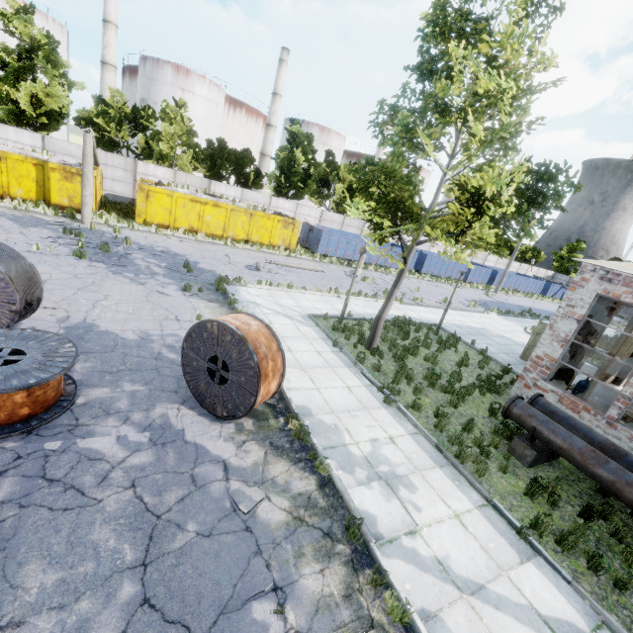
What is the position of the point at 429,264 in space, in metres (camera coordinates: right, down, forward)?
(12.37, -5.67, 34.56)

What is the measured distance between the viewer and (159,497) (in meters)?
4.73

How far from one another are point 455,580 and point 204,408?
527 centimetres

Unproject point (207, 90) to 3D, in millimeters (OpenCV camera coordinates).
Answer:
(-17212, -35592, 49844)

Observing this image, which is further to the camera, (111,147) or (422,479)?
(111,147)

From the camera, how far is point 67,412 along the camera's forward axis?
18.7 feet

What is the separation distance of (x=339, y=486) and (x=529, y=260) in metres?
66.0

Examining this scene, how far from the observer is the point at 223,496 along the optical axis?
198 inches

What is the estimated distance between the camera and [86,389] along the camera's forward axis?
6.36m

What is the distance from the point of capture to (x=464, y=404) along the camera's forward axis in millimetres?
9930

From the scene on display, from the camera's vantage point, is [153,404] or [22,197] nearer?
[153,404]

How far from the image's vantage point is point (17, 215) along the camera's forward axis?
16.0 metres

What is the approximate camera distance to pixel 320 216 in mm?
34281

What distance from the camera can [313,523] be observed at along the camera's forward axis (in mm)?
4996

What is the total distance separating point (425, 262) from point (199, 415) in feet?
105

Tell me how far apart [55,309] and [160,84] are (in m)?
54.2

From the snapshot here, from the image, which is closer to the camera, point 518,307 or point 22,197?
point 22,197

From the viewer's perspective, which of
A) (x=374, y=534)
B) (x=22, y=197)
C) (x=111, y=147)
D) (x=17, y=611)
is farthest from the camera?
(x=111, y=147)

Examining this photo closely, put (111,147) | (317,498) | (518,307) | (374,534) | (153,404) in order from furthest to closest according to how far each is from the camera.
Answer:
(518,307) > (111,147) > (153,404) > (317,498) > (374,534)

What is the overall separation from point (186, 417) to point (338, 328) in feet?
24.3

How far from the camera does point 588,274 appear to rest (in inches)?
380

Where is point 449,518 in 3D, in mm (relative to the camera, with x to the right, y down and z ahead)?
(2427, 3690, 5773)

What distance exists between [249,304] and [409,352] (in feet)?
22.4
